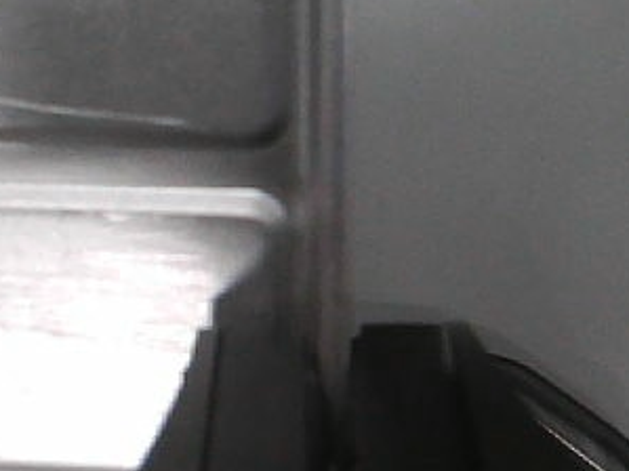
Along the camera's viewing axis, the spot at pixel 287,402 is 97 mm out.
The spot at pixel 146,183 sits 106 mm from the camera.
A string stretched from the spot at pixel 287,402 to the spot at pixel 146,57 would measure 35 mm.
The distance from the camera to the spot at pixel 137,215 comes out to 106 mm.
